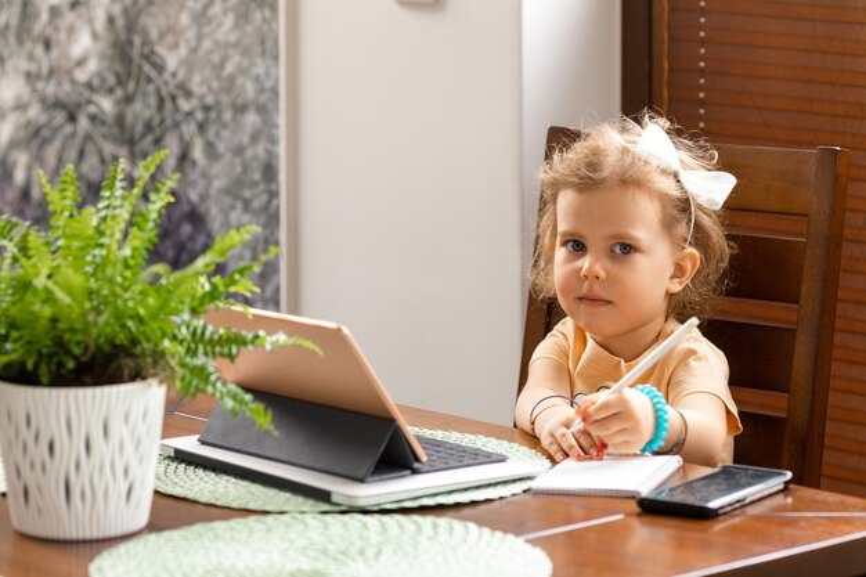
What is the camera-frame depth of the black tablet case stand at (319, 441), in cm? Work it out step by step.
Edge pixels: (209, 416), (414, 460)
True size across the view ≈ 19.3 cm
Apparent size = √((414 − 209)² + (460 − 416)²) = 210 px
Focal length ≈ 2500 px
Distance from the camera = focal length × true size ÷ apparent size = 2500 × 19.3 ÷ 210 = 229.8 cm
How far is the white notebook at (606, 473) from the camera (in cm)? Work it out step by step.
Edge pixels: (538, 476), (671, 476)
True size across the view ≈ 12.3 cm
Apparent size = 671 − 538 = 133 px
Distance from the camera = focal length × true size ÷ apparent size = 2500 × 12.3 ÷ 133 = 231.2 cm
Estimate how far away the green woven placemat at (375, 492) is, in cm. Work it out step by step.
Edge pixels: (158, 475), (548, 467)
True size across the view ≈ 35.3 cm
Apparent size = √((548 − 158)² + (475 − 467)²) = 390 px
Distance from the camera = focal length × true size ÷ apparent size = 2500 × 35.3 ÷ 390 = 226.3 cm
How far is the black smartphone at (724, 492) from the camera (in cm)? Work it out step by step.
Edge pixels: (655, 514), (785, 469)
True size across the view ≈ 12.1 cm
Apparent size = √((785 − 655)² + (514 − 469)²) = 138 px
Distance from the camera = focal length × true size ÷ apparent size = 2500 × 12.1 ÷ 138 = 219.2 cm
